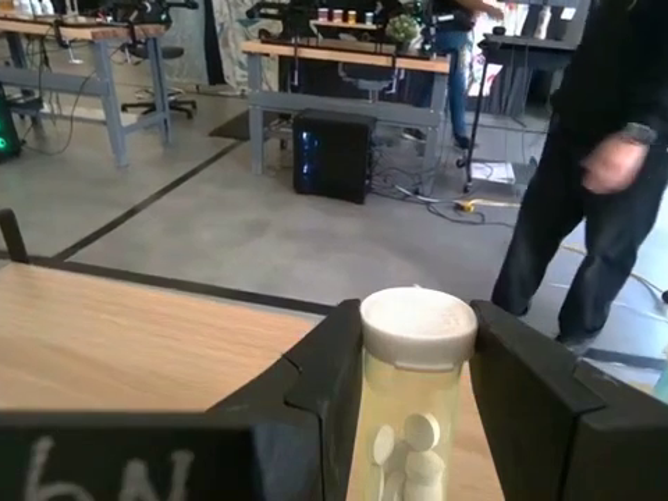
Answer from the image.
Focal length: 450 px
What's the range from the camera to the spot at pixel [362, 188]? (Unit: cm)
295.5
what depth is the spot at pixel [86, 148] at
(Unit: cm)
363.9
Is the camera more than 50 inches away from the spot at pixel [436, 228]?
Yes
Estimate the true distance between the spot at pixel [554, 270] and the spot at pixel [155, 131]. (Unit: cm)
343.1
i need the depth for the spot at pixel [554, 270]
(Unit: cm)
232.0
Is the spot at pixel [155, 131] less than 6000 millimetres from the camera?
Yes
